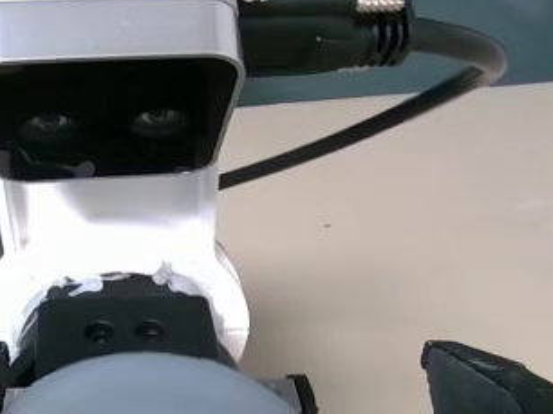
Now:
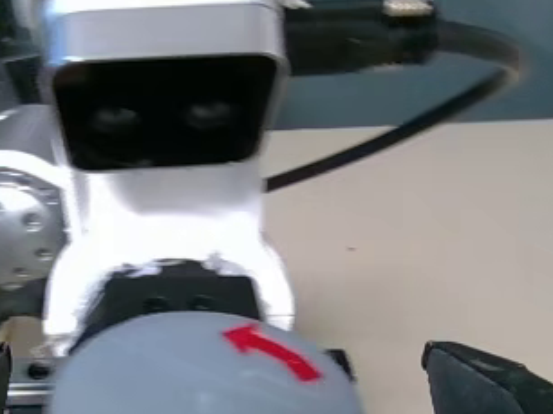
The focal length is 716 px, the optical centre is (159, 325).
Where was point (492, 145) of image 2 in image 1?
[471, 117]
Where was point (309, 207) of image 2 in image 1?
[285, 187]
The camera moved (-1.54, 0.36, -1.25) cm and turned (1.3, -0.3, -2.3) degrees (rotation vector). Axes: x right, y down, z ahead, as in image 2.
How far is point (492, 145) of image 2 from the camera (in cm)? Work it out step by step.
Same point in image 1: (471, 117)
Lens distortion: small
With the camera's turn undone = (471, 117) rotated by (-1.3, 0.3, 2.3) degrees = (481, 147)
Shift in x = 481 - 492 = -11 px
Pixels from centre = 481 - 159 = 322 px
Depth = (focal length * move right - pixels from centre * move ahead) / shift = (716 * (-1.54) - 322 * (-1.25)) / (-11) = (-1102.64 - (-402.5)) / (-11) = -700.14 / (-11) = 63.6 cm
